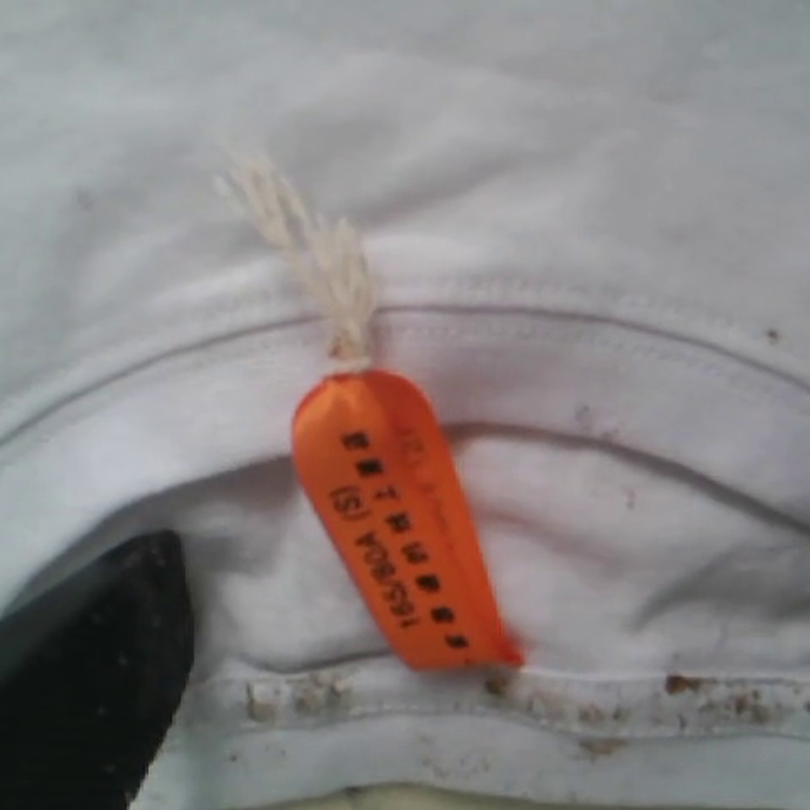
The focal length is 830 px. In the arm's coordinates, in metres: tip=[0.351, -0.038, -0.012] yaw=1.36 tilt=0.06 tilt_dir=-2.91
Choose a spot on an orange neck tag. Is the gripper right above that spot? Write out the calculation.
Orange neck tag: pixel (373, 459)
Where the gripper would land: (515, 571)
Offset right in the image ≈ -0.018 m
Offset up in the image ≈ 0.025 m
Image right, in the arm's axes = (cos(yaw), sin(yaw)) = (cos(1.36), sin(1.36)) = (0.209, 0.978)
Image up, in the arm's axes = (-sin(yaw), cos(yaw)) = (-0.978, 0.209)
Move = offset right × image right + offset up × image up = -0.018 × (0.209, 0.978) + 0.025 × (-0.978, 0.209) = (-0.028, -0.012) m
Target = tip + move = (0.351, -0.038) + (-0.028, -0.012) = (0.323, -0.050) m
Length of the move = √((-0.028)² + (-0.012)²) = 0.030 m
Lined up (within 0.02 m)? 0.030 ≥ 0.02, so no
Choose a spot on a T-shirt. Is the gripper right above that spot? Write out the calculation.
T-shirt: pixel (706, 253)
Where the gripper would land: (515, 571)
Offset right in the image ≈ 0.025 m
Offset up in the image ≈ 0.048 m
Image right, in the arm's axes = (cos(yaw), sin(yaw)) = (cos(1.36), sin(1.36)) = (0.209, 0.978)
Image up, in the arm's axes = (-sin(yaw), cos(yaw)) = (-0.978, 0.209)
Move = offset right × image right + offset up × image up = 0.025 × (0.209, 0.978) + 0.048 × (-0.978, 0.209) = (-0.042, 0.034) m
Target = tip + move = (0.351, -0.038) + (-0.042, 0.034) = (0.309, -0.004) m
Length of the move = √((-0.042)² + 0.034²) = 0.054 m
Lined up (within 0.02 m)? 0.054 ≥ 0.02, so no
